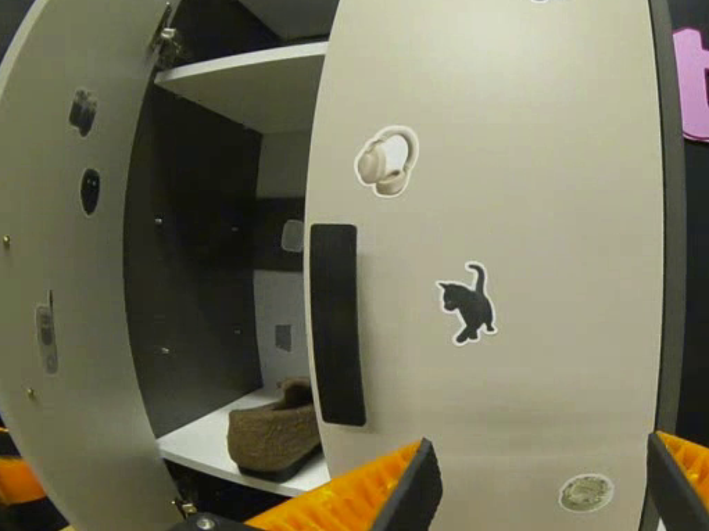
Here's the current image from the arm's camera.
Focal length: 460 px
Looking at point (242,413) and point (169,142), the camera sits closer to point (242,413).
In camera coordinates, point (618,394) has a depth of 26.2cm.
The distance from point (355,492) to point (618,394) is 23.6cm.
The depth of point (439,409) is 29.9cm.
